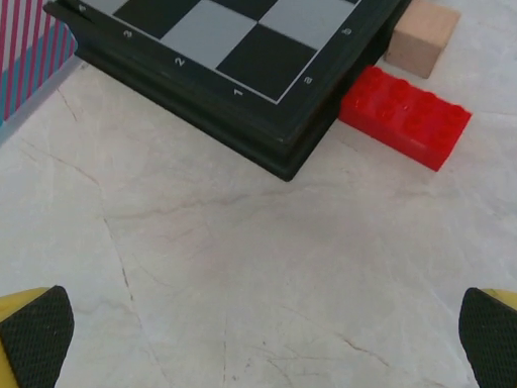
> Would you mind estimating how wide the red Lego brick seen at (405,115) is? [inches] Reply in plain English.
1.4 inches
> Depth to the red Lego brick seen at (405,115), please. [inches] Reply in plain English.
About 8.5 inches from the camera.
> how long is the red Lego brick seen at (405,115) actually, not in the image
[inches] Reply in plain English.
That's around 2.5 inches.
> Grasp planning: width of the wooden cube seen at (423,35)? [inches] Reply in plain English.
Looks like 1.2 inches.
